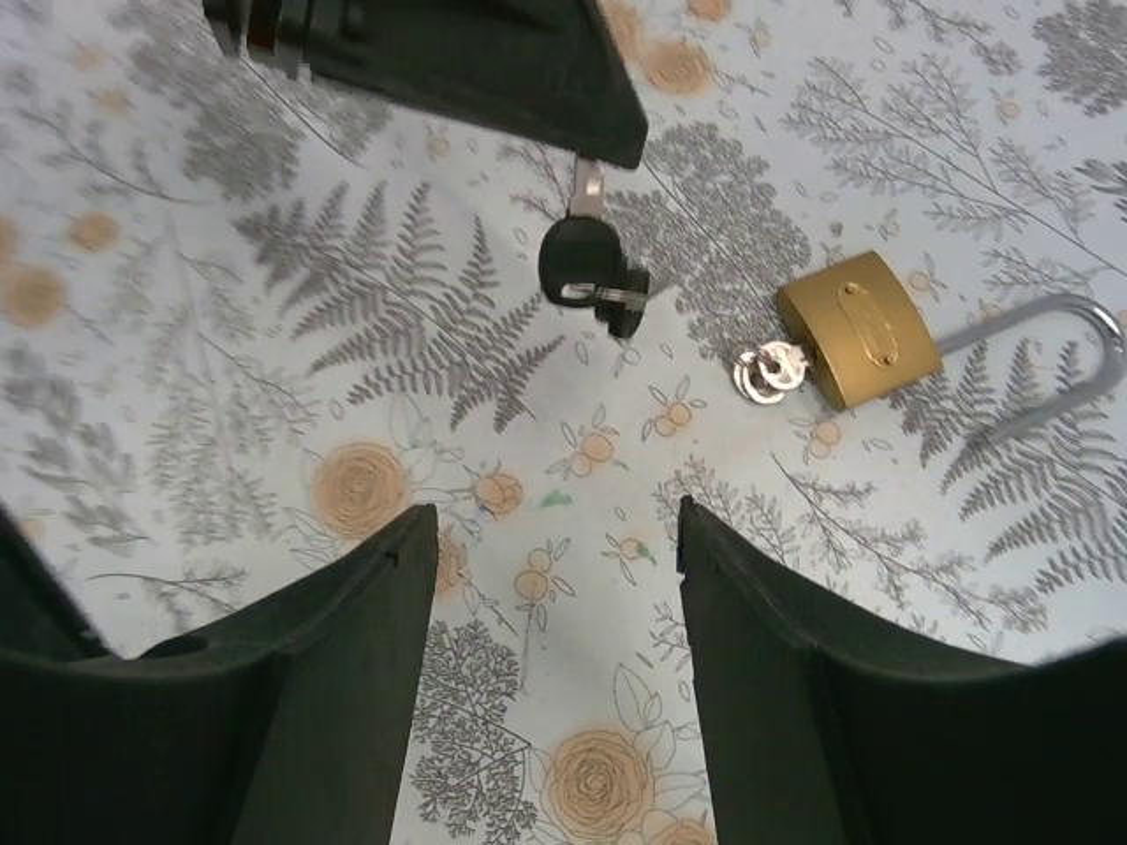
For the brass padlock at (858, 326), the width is 46 mm.
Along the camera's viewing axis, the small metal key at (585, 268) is 175 mm out.
